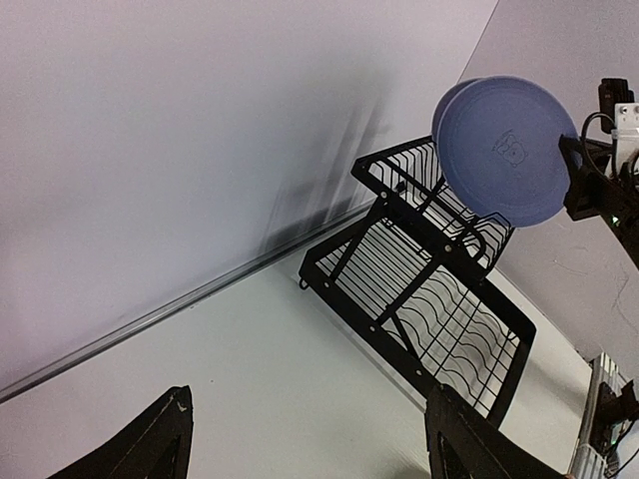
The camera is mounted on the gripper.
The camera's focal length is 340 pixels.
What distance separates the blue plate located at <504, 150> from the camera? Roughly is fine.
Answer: 38 centimeters.
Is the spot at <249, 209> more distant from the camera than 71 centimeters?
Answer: No.
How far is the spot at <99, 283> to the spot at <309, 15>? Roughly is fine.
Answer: 38 centimeters.
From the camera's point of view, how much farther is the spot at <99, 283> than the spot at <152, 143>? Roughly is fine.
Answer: 6 centimeters.
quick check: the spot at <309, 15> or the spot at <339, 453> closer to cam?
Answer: The spot at <309, 15>.
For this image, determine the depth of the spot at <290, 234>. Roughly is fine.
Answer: 63 centimeters.
